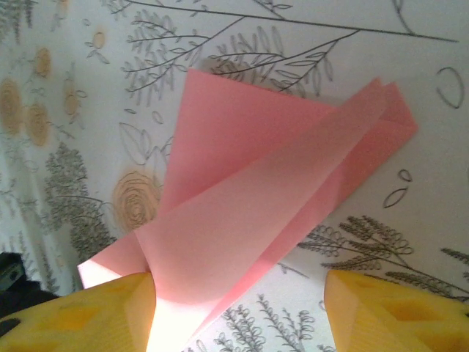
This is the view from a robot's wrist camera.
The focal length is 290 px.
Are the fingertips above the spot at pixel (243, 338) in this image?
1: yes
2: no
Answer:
1
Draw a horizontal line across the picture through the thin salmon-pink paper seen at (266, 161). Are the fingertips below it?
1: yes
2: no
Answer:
1
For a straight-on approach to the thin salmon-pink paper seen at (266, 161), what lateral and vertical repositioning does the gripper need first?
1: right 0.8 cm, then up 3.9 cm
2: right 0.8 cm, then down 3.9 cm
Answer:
1
